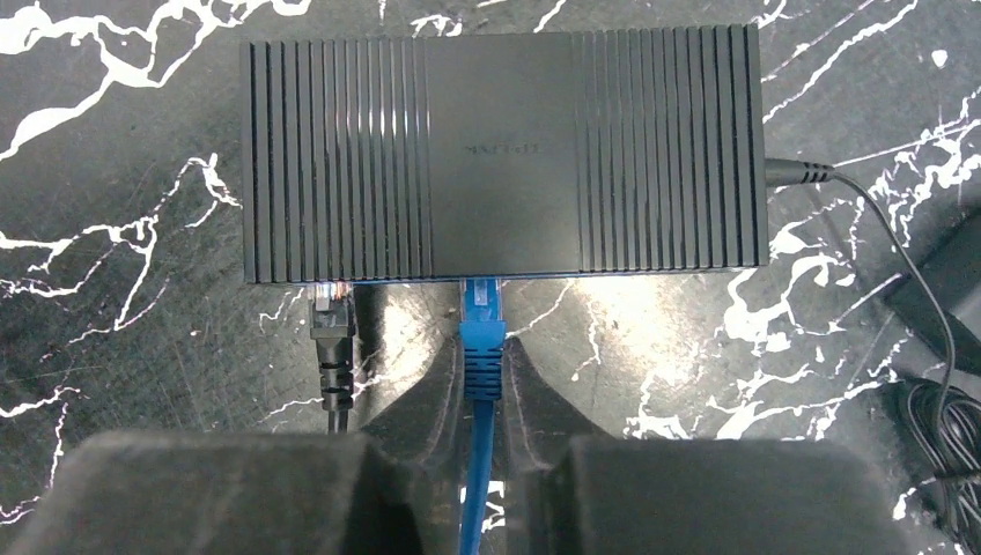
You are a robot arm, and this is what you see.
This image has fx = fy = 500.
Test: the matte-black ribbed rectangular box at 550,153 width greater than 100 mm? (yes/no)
No.
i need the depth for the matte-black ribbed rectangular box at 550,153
Approximately 120 mm.
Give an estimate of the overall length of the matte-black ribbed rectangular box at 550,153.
Approximately 129 mm.
